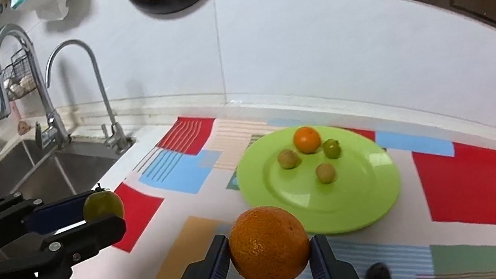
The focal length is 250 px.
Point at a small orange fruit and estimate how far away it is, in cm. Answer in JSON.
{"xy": [307, 141], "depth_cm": 35.6}
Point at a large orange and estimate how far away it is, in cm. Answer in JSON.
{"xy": [269, 241], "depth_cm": 10.6}
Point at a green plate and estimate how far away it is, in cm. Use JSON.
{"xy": [363, 190], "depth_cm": 30.5}
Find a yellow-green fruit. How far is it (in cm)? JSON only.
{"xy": [102, 203], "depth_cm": 12.0}
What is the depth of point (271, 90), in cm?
41.9
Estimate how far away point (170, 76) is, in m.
0.440
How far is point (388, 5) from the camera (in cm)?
27.7
